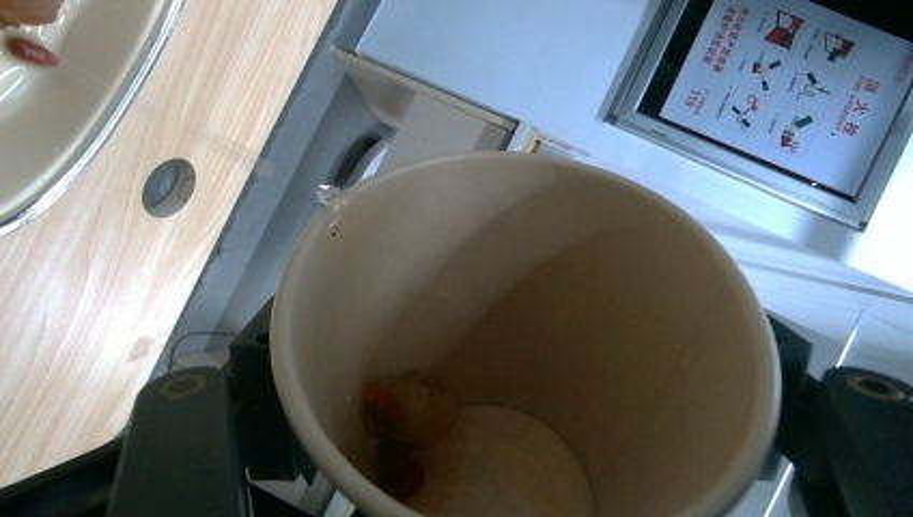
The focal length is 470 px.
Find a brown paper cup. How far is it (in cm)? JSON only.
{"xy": [517, 332], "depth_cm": 13.0}
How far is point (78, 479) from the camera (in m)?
0.061
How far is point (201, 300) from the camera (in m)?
1.479
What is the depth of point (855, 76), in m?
1.325
